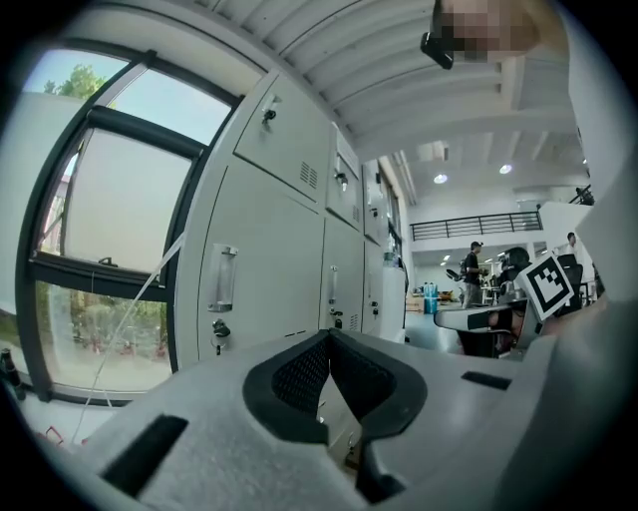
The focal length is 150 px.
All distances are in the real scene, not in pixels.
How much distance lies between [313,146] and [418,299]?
4469 mm

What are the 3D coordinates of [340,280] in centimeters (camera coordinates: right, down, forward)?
(6.1, 8.5, 49.0)

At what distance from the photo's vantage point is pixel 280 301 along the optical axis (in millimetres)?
306

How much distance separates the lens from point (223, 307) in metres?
0.215

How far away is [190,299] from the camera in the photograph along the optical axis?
0.578ft

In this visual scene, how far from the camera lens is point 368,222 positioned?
0.701 meters

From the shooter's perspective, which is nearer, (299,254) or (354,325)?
(299,254)

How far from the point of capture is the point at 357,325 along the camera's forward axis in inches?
22.30

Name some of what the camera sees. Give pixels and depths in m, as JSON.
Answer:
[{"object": "lockers", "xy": [268, 260], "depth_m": 0.291}]

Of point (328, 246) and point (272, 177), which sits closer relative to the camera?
point (272, 177)

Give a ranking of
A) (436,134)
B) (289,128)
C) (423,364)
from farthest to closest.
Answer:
1. (436,134)
2. (289,128)
3. (423,364)

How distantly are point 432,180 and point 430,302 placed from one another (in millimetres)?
4316

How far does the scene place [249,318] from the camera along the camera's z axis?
24.8 cm

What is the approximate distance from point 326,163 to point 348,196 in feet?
0.518

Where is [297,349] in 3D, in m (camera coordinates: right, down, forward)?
(-0.014, 0.054, 0.077)

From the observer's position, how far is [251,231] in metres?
0.265

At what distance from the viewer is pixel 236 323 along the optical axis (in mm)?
228

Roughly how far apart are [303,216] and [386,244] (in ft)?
2.627
